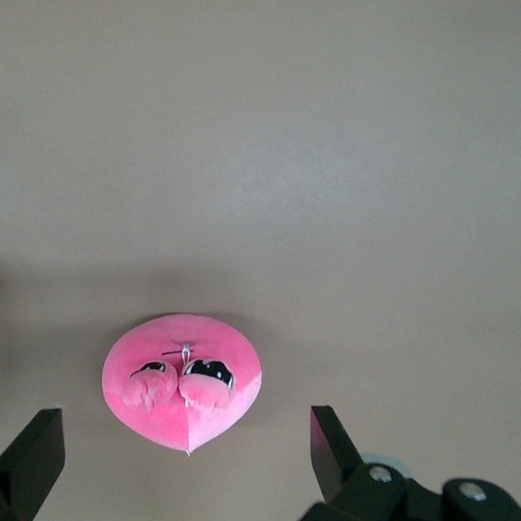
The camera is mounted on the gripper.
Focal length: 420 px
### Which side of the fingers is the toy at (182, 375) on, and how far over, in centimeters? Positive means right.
-1.9

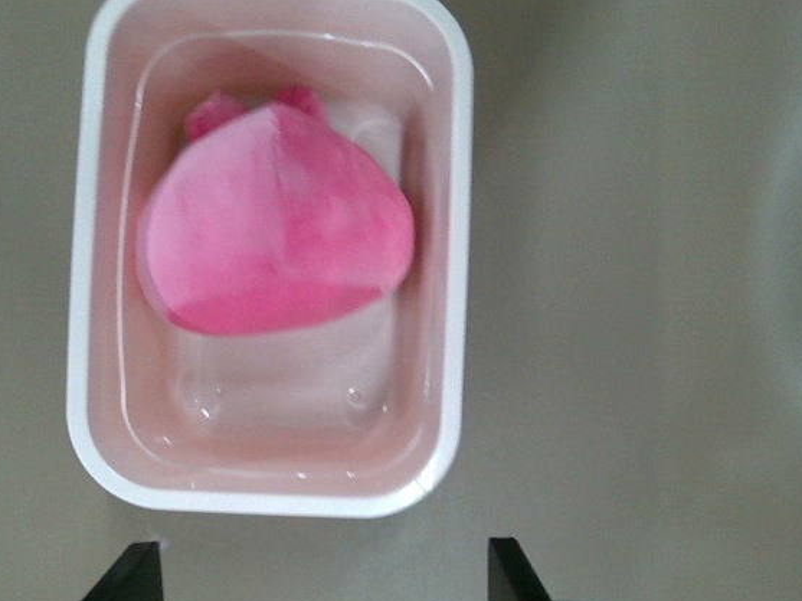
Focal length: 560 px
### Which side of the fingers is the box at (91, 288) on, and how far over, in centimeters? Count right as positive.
-15.3

